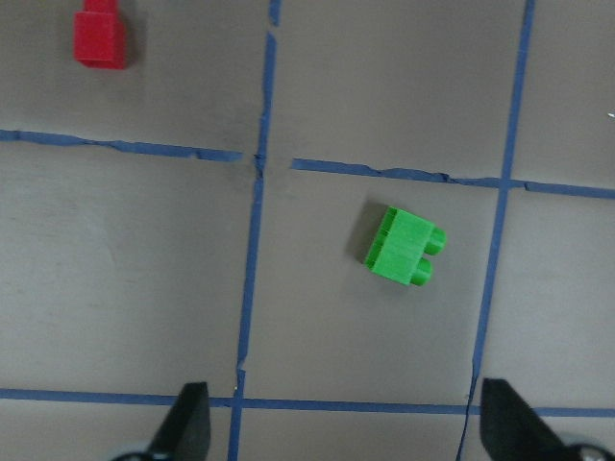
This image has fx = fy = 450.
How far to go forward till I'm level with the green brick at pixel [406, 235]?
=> 24.5 cm
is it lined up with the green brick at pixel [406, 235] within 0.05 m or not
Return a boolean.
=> false
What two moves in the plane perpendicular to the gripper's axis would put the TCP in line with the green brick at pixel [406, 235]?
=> 7.5 cm right, 2.6 cm up
